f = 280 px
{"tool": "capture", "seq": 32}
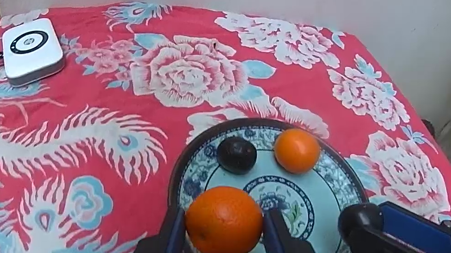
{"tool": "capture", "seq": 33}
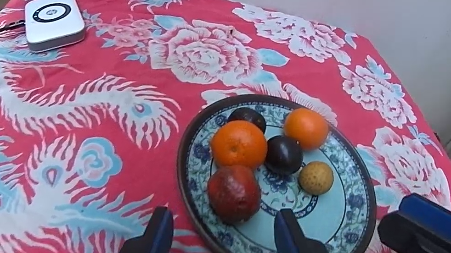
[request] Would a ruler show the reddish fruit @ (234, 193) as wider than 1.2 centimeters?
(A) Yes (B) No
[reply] A
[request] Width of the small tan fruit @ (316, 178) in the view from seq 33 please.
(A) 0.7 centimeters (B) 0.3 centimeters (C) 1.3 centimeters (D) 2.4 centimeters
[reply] D
